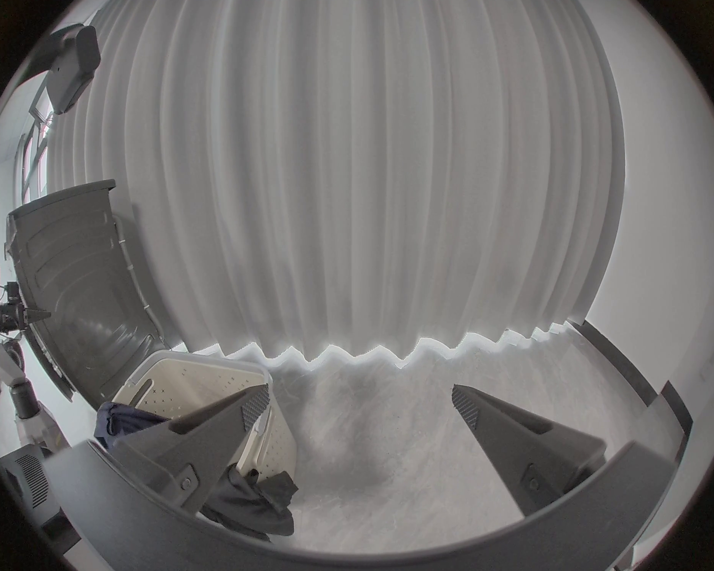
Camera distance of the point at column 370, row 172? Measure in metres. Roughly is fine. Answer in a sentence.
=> In camera coordinates, the point at column 370, row 172 has a depth of 0.50 m.
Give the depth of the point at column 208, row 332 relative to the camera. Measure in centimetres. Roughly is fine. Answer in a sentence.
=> In camera coordinates, the point at column 208, row 332 has a depth of 80 cm.
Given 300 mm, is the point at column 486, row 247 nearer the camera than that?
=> no
